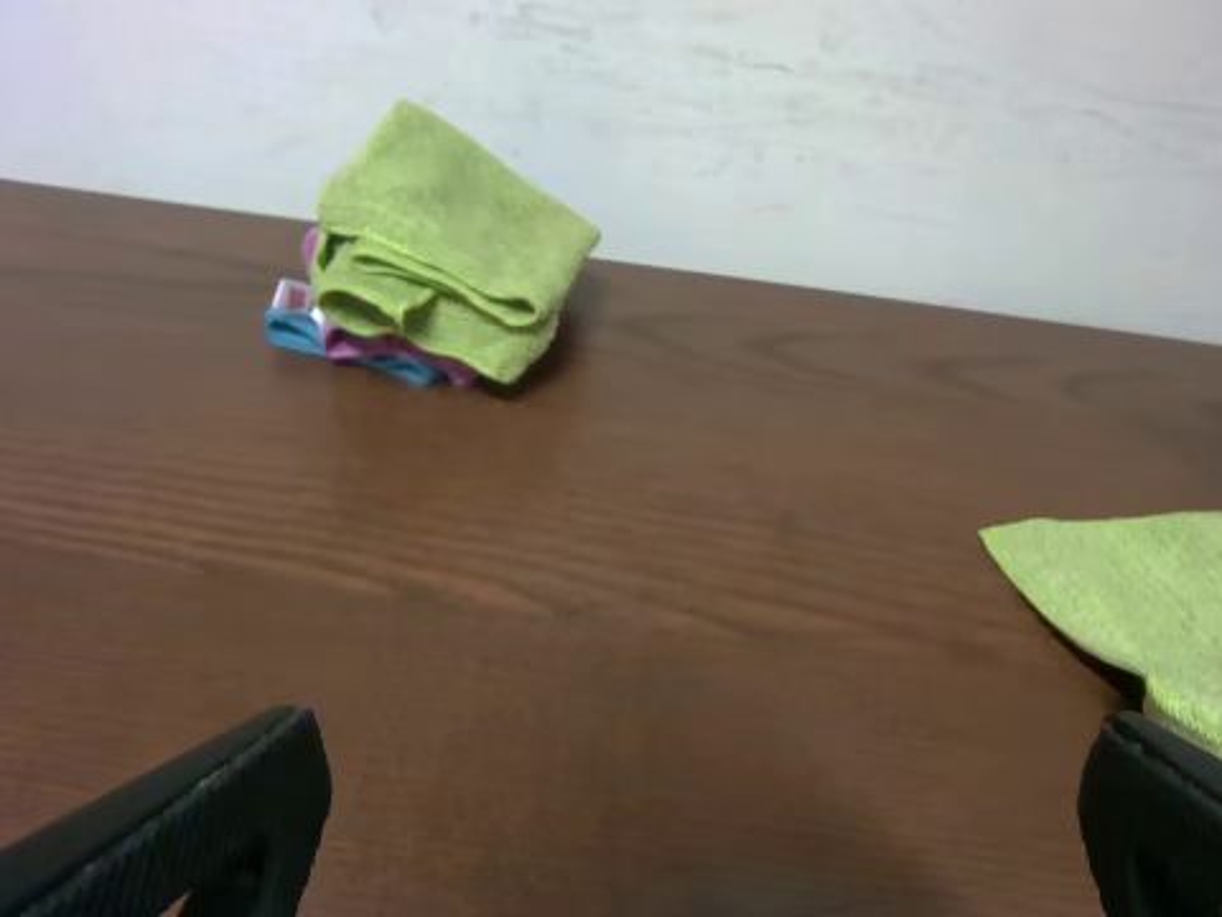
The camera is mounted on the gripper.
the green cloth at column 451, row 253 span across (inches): 5.1
